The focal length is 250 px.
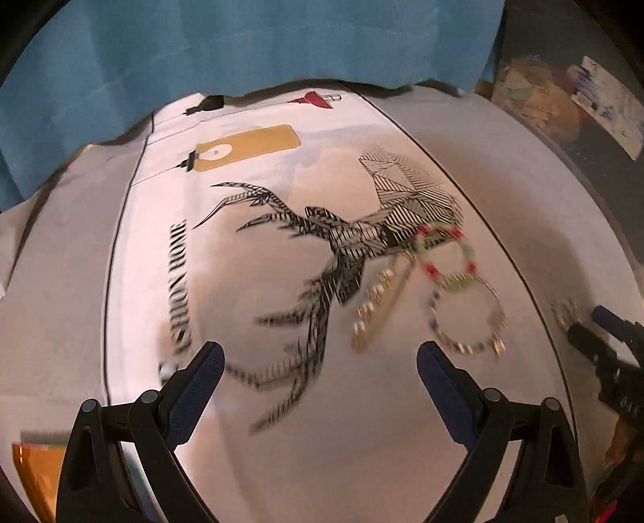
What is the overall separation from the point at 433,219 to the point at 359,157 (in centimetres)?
9.2

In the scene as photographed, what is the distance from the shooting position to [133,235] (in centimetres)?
17.1

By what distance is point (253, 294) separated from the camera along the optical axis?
0.15 meters

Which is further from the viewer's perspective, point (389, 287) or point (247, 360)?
point (389, 287)

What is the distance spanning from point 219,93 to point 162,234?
0.23 metres

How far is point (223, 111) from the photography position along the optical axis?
10.94 inches

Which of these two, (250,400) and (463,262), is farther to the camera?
(463,262)

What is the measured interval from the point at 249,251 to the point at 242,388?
8.7 centimetres

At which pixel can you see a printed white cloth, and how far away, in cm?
(250, 329), 13.5 cm

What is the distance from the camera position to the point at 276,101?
284mm

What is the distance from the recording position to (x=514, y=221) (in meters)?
0.18

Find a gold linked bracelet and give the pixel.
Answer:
(376, 314)

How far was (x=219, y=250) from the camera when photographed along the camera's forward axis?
0.530 feet

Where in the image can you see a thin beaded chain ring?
(467, 317)

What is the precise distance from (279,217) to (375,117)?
0.20m

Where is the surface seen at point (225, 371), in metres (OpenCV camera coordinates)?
(-0.053, 0.055, 0.123)

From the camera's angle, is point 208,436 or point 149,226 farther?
point 149,226

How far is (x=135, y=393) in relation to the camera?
11.1cm

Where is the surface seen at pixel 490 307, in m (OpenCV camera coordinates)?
(0.118, 0.024, 0.141)

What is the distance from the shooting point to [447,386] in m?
0.08
